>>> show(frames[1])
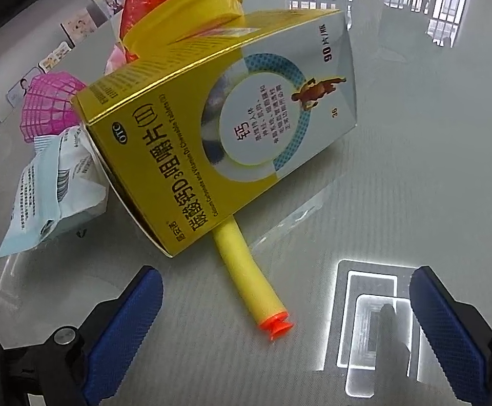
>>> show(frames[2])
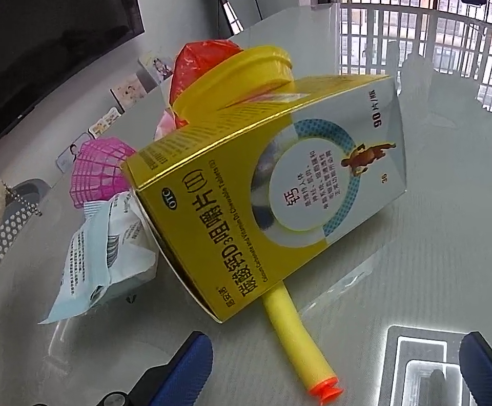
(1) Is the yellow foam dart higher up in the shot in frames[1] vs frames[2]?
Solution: Yes
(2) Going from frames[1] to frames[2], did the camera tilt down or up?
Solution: Up
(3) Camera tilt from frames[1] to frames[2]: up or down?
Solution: Up
